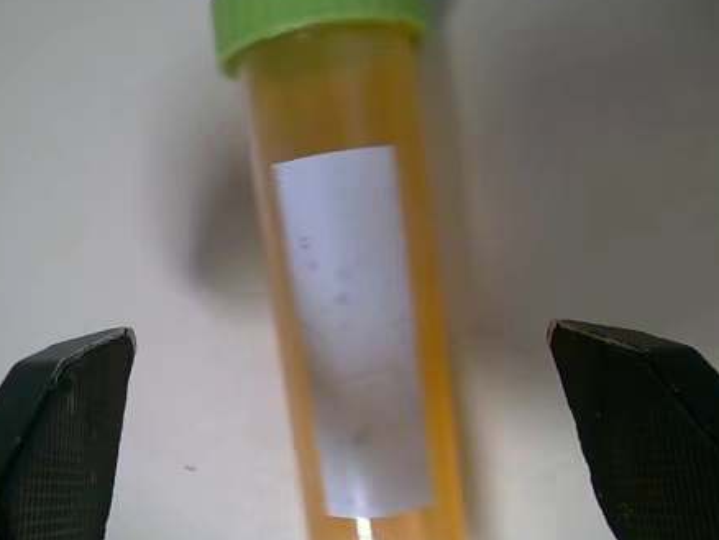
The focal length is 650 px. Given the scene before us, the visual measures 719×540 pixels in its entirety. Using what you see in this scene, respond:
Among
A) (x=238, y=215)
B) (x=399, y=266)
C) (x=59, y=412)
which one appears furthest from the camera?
(x=238, y=215)

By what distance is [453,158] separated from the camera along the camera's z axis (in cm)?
11.9

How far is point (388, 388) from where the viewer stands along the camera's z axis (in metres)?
0.101

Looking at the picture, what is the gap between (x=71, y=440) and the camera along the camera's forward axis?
73mm

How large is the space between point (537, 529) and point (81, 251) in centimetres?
10.5

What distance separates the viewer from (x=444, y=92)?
4.67 inches

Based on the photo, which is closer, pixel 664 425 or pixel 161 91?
pixel 664 425

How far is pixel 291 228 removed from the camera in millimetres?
100

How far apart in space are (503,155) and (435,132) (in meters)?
0.012

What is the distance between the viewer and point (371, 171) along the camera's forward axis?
0.097 metres

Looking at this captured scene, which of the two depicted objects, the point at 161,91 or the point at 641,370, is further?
the point at 161,91

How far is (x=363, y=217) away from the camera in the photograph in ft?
0.320

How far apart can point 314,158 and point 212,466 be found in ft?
0.226

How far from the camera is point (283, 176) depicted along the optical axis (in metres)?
0.099

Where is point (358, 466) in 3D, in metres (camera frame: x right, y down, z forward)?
(0.000, 0.032, 0.103)

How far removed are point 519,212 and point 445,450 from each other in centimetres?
4.3

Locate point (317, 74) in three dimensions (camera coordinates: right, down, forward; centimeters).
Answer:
(-0.6, -2.8, 9.7)

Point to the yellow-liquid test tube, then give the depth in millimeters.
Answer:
(352, 325), 100 millimeters
